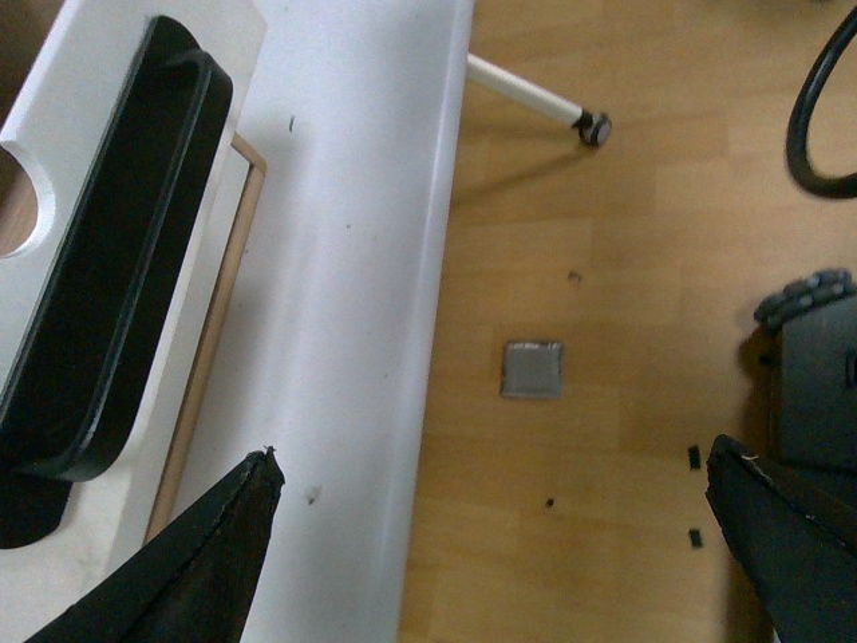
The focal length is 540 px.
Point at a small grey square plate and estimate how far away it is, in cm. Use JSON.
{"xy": [533, 362], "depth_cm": 105.9}
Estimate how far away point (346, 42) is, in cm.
43.4
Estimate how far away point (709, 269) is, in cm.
100.4
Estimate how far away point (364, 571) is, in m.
0.278
